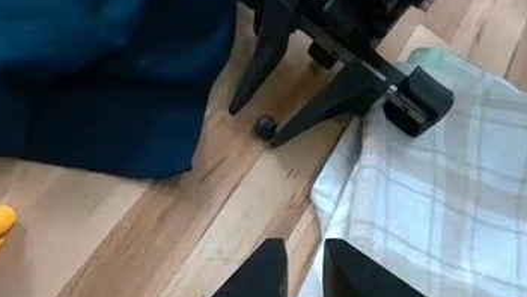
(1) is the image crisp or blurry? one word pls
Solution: Blurry
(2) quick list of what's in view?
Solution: navy cloth, pale plaid cloth, black grippers, small dark round object, yellow-orange item, wooden surface
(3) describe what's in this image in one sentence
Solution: A black robot gripper has its fingers on either side of a small dark round object on a wooden surface, with fabric on both sides.
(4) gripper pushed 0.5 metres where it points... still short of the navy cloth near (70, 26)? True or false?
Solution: false
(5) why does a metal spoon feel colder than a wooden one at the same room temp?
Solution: Metal conducts heat away from your hand faster than wood does.
